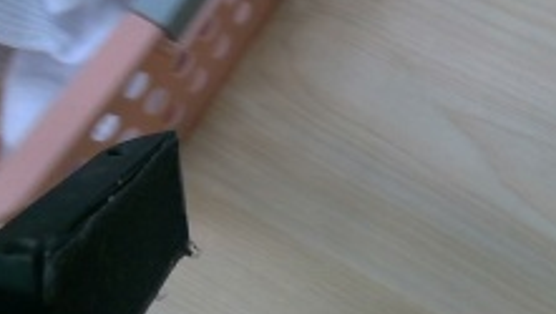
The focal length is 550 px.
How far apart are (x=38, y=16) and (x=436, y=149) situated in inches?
5.66

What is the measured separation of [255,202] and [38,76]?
85mm

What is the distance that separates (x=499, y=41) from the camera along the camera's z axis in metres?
0.206

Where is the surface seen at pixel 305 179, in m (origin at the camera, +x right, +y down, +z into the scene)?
(0.011, 0.008, 0.209)

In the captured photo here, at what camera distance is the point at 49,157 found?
13.7cm

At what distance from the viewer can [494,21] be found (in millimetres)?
208

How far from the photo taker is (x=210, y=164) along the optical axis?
0.717 feet

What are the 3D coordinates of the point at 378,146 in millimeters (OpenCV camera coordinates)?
(39, -4, 206)

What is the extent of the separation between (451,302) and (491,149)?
0.058m

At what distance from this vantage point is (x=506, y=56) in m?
0.203

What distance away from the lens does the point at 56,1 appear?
0.189 metres

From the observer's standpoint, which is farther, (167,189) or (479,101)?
(479,101)

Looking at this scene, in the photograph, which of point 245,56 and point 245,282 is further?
point 245,56

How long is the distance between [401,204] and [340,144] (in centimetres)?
3.3

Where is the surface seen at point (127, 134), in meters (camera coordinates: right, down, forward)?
(-0.045, -0.007, 0.180)

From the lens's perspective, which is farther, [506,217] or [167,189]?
[506,217]

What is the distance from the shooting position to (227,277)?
208 millimetres

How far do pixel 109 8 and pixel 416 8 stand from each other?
0.379 ft

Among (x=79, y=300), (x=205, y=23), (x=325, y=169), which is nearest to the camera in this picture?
(x=79, y=300)

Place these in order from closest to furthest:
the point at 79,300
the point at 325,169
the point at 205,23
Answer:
the point at 79,300, the point at 205,23, the point at 325,169

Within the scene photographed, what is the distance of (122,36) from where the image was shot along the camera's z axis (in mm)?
141

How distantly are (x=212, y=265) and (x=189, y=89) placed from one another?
0.211 feet

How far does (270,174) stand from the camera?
213 millimetres
